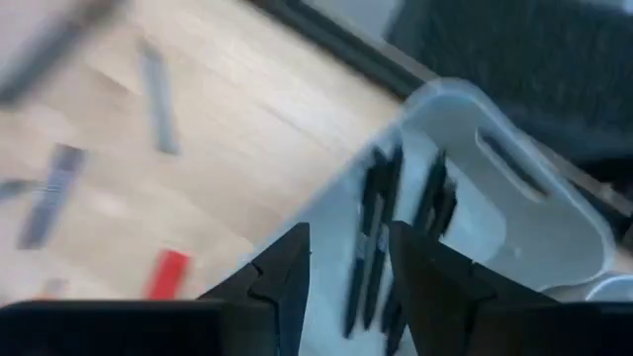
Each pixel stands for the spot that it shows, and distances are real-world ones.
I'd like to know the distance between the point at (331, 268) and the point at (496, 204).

Approx. 13.3 centimetres

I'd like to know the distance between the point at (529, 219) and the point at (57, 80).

Approx. 37.0 centimetres

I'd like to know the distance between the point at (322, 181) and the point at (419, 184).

Approx. 7.6 centimetres

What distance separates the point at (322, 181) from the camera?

Approx. 25.5 centimetres

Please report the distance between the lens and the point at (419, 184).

Approx. 25.0 centimetres

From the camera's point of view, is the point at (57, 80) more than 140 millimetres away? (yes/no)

Yes

